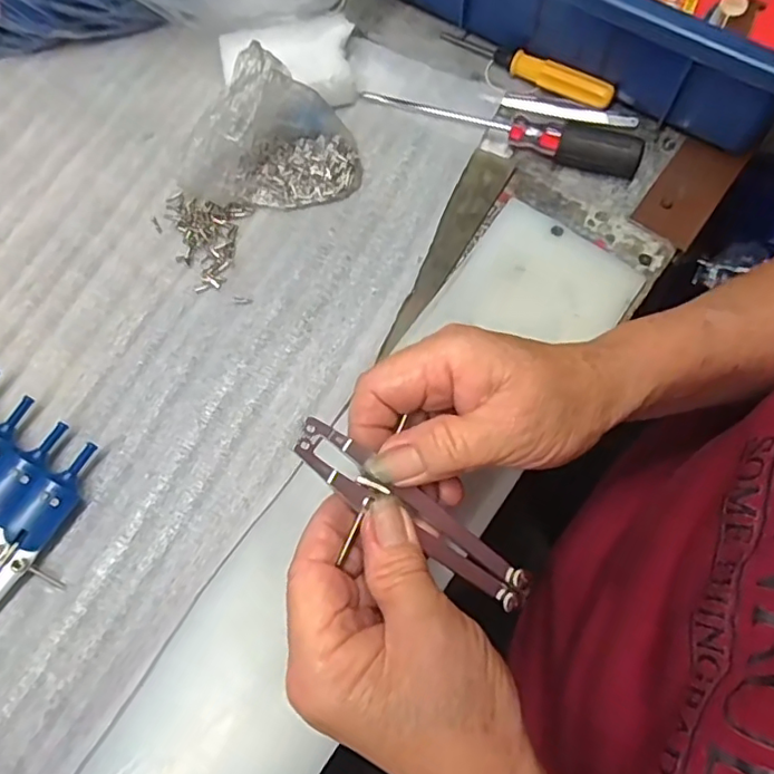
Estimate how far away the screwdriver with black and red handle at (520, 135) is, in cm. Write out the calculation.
Edge pixels: (361, 95), (640, 160)
True span across the view ≈ 17.9 cm
Span in pixels = √((640 - 361)² + (160 - 95)²) = 286 px
Focal length ≈ 630 px
Distance from the camera = focal length × true span / span in pixels = 630 × 17.9 / 286 = 39.4 cm
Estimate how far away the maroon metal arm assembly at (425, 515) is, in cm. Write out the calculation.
Edge pixels: (300, 436), (524, 600)
True span across the view ≈ 10.5 cm
Span in pixels = √((524 - 300)² + (600 - 436)²) = 278 px
Distance from the camera = focal length × true span / span in pixels = 630 × 10.5 / 278 = 23.8 cm
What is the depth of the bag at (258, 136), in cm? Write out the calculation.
Edge pixels: (177, 171), (362, 171)
True span across the view ≈ 10.6 cm
Span in pixels = 362 - 177 = 185 px
Distance from the camera = focal length × true span / span in pixels = 630 × 10.6 / 185 = 36.1 cm
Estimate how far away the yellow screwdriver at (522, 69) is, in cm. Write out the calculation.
Edge pixels: (441, 35), (613, 101)
True span across the view ≈ 12.0 cm
Span in pixels = √((613 - 441)² + (101 - 35)²) = 184 px
Distance from the camera = focal length × true span / span in pixels = 630 × 12.0 / 184 = 41.1 cm
